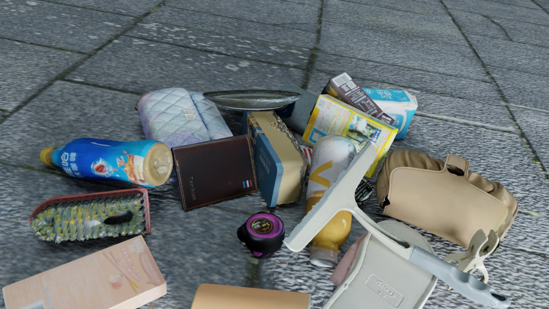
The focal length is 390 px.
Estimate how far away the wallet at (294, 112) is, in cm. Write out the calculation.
Opposite edges: (300, 88), (286, 125)
Physical size: about 8.2 cm
Size in the image = sqrt((300 - 286)^2 + (125 - 88)^2) = 40 px
Distance = focal length * physical size / size in the image = 390 * 8.2 / 40 = 79.9 cm
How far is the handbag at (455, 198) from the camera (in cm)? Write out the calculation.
Opposite edges: (381, 167), (512, 221)
Physical size: about 21.7 cm
Size in the image = sqrt((512 - 381)^2 + (221 - 167)^2) = 142 px
Distance = focal length * physical size / size in the image = 390 * 21.7 / 142 = 59.6 cm
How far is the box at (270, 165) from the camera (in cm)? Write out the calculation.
Opposite edges: (263, 111), (292, 203)
Physical size: about 15.5 cm
Size in the image = sqrt((292 - 263)^2 + (203 - 111)^2) = 96 px
Distance = focal length * physical size / size in the image = 390 * 15.5 / 96 = 63.0 cm
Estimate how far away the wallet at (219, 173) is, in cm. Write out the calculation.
Opposite edges: (177, 181), (254, 166)
Physical size: about 12.0 cm
Size in the image = sqrt((254 - 177)^2 + (181 - 166)^2) = 78 px
Distance = focal length * physical size / size in the image = 390 * 12.0 / 78 = 60.0 cm
